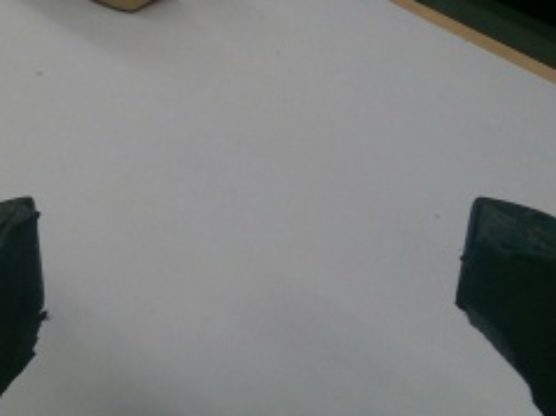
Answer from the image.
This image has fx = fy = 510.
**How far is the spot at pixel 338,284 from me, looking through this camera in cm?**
17.9cm

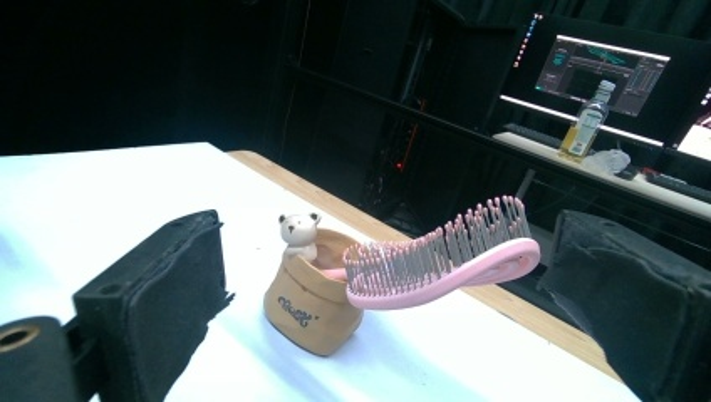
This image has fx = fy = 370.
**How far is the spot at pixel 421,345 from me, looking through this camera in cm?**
33.4cm

